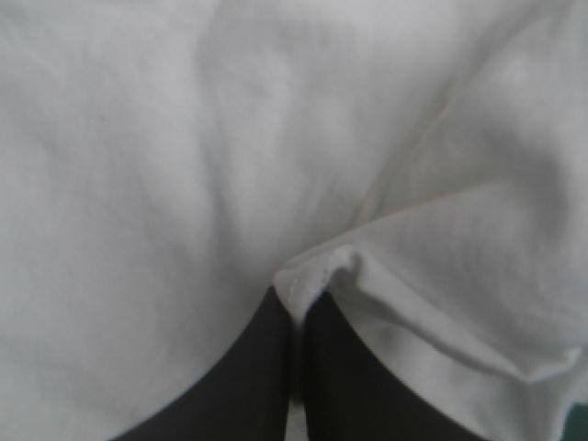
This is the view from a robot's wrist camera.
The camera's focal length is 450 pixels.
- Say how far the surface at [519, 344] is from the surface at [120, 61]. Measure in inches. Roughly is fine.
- 5 inches.
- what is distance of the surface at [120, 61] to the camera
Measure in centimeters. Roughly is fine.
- 13 centimeters.
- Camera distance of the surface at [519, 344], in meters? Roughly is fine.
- 0.12 meters.
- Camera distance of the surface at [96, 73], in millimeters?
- 132 millimeters.
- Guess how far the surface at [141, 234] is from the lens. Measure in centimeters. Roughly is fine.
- 14 centimeters.
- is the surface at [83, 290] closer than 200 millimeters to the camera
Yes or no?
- Yes.
